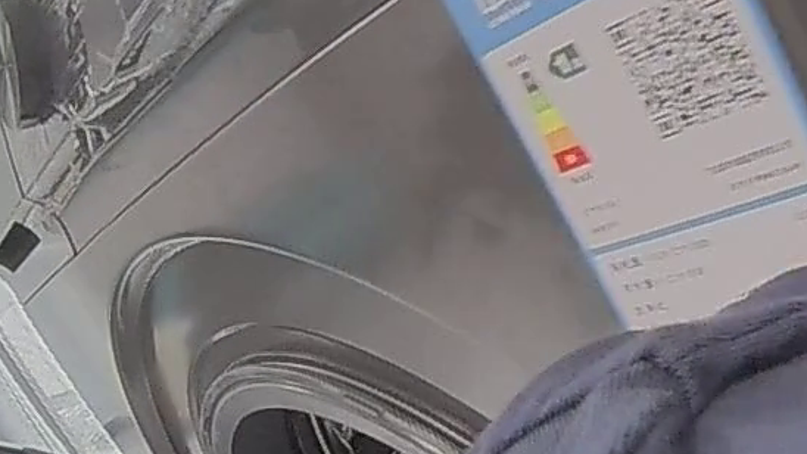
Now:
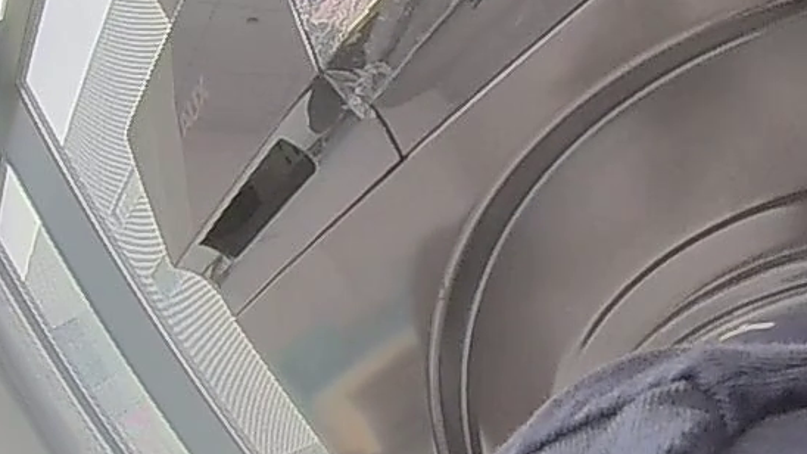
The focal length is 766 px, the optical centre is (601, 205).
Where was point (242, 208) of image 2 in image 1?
[6, 249]
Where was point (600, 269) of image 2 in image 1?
[182, 339]
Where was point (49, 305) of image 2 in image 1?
out of view
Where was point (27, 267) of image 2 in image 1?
out of view
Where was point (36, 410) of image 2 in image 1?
out of view
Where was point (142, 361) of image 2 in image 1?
hidden
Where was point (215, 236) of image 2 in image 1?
out of view
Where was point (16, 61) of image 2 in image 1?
out of view
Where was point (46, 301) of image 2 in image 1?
out of view
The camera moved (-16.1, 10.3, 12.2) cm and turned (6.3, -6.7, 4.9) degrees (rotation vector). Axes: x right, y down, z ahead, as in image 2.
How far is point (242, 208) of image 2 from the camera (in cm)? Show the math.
In image 1: (6, 249)
Lens distortion: too large to triangulate
Depth by eye: about 32.4 cm
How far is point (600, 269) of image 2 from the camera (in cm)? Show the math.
In image 1: (182, 339)
Lens distortion: too large to triangulate
Depth by eye: about 24.5 cm
